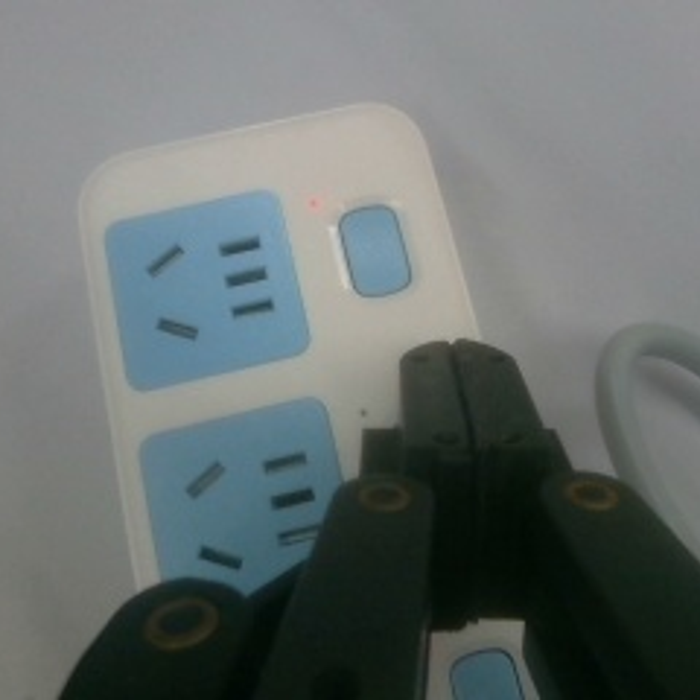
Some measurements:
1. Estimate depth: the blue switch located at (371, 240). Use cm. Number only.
12.3
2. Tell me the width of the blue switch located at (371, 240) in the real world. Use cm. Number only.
1.1
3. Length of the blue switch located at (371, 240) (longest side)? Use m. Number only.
0.018
